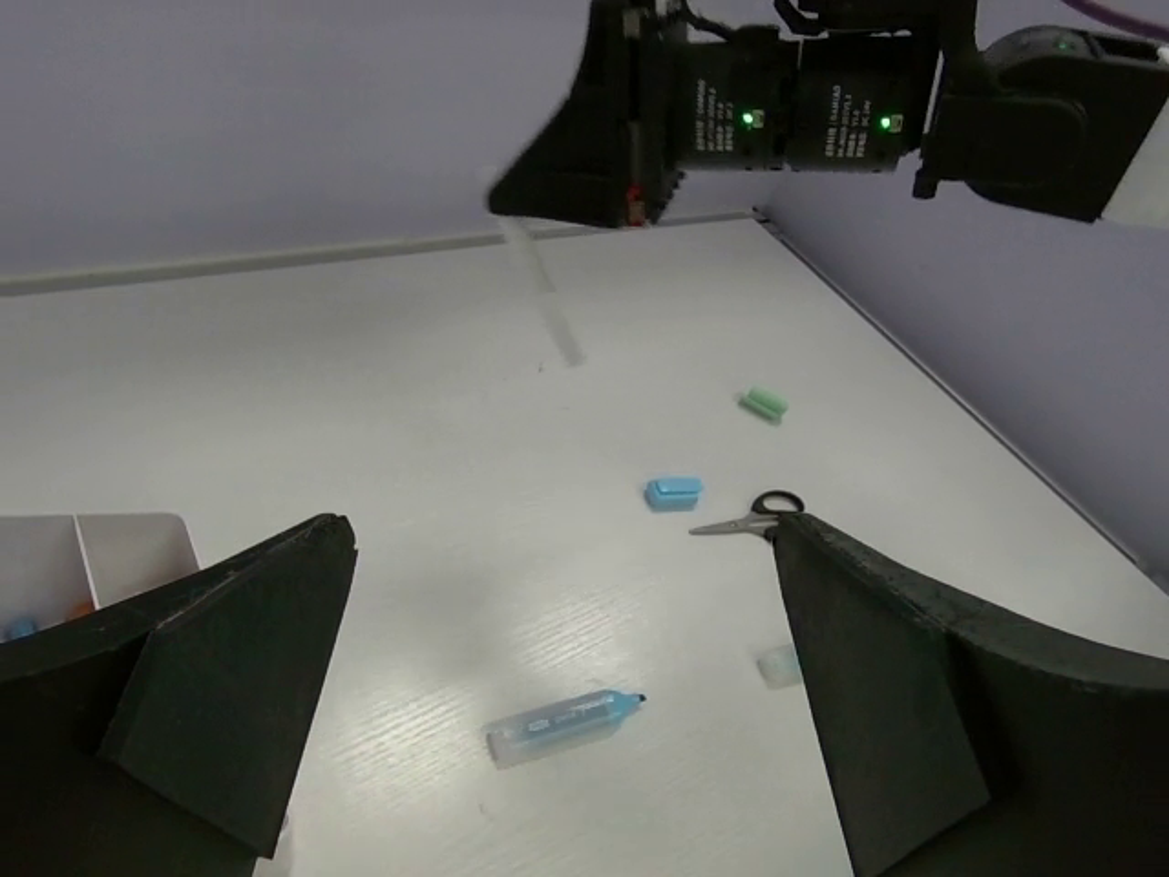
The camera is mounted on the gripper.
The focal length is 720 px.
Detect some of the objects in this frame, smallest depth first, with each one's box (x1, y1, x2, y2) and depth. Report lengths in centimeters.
1. white divided box: [0, 513, 199, 641], 36.4 cm
2. blue glue bottle: [484, 689, 647, 769], 43.8 cm
3. translucent plastic piece: [758, 645, 804, 691], 51.3 cm
4. blue eraser: [645, 477, 703, 512], 58.1 cm
5. black scissors: [690, 490, 806, 539], 61.2 cm
6. green eraser: [740, 387, 789, 424], 69.8 cm

